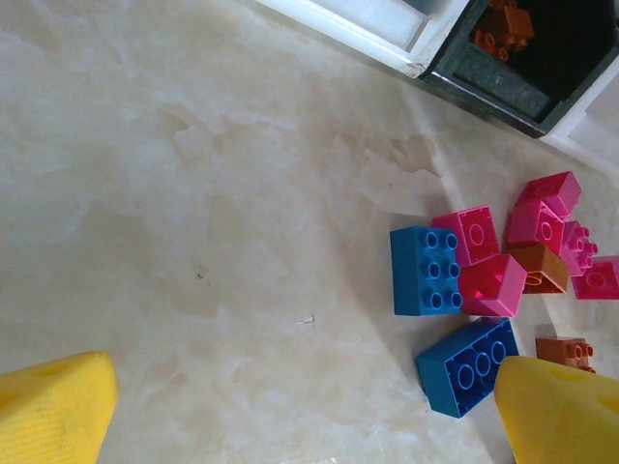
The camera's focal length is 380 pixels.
[INFO] depth at the spot at pixel (290, 387) (m): 0.175
[INFO] the spot at pixel (209, 174) distance from the spot at pixel (290, 387) (m): 0.104
[INFO] the spot at pixel (364, 275) camera depth (m): 0.206
